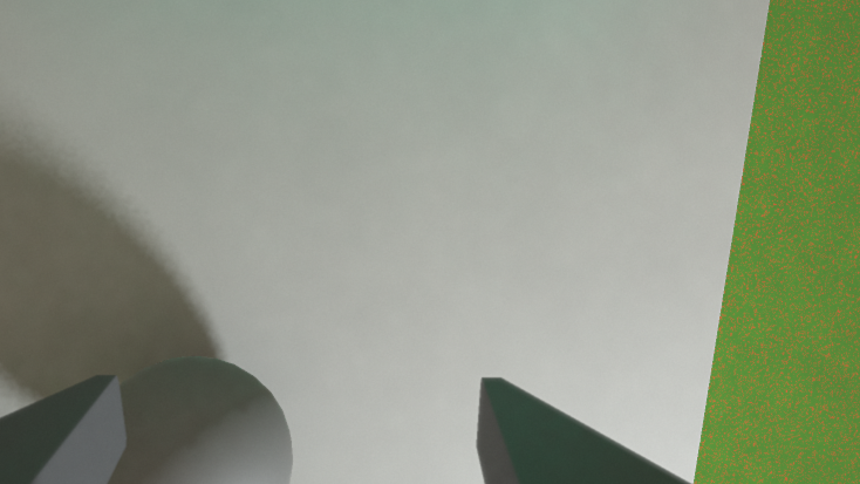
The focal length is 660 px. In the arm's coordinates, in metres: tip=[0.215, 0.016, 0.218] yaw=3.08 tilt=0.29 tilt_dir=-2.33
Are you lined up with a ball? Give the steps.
Ball: at (199, 443)
Spot straight below the gripper: (271, 295)
Offset right in the image ≈ -0.023 m
Offset up in the image ≈ -0.029 m
Image right, in the arm's axes = (cos(yaw), sin(yaw)) = (cos(3.08), sin(3.08)) = (-0.998, 0.062)
Image up, in the arm's axes = (-sin(yaw), cos(yaw)) = (-0.062, -0.998)
Move = offset right × image right + offset up × image up = -0.023 × (-0.998, 0.062) + (-0.029) × (-0.062, -0.998) = (0.025, 0.028) m
New position = tip + move = (0.215, 0.016) + (0.025, 0.028) = (0.240, 0.044) m
Distance to move = √(0.025² + 0.028²) = 0.038 m
Lined up (within 0.02 m)? 0.038 ≥ 0.02, so no
